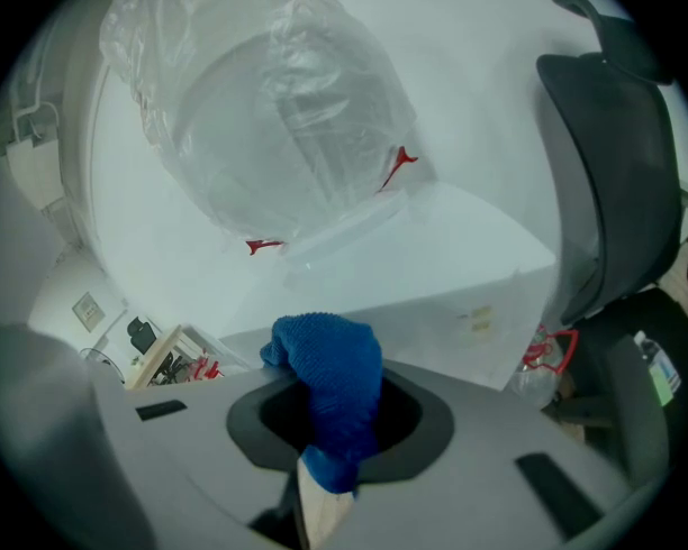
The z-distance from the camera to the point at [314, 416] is 2.5 inches.
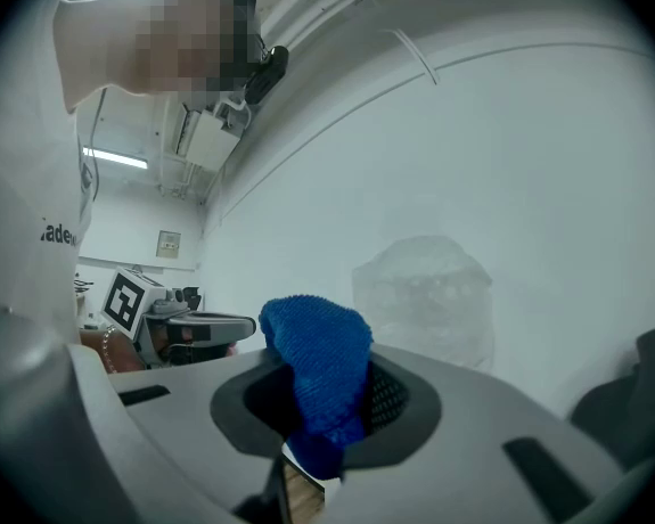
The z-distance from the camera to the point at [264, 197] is 45.2 inches.
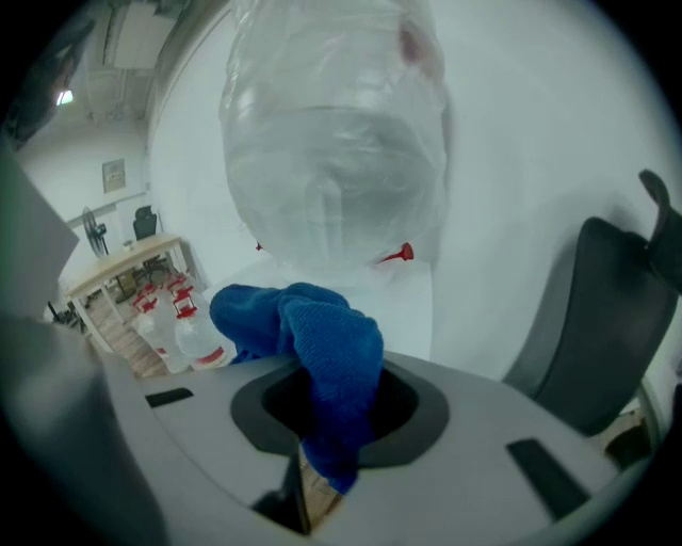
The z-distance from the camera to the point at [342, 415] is 2.4 inches.
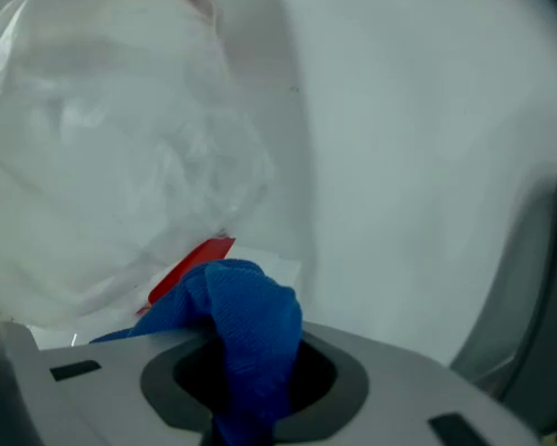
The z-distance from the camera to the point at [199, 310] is 3.0 inches.
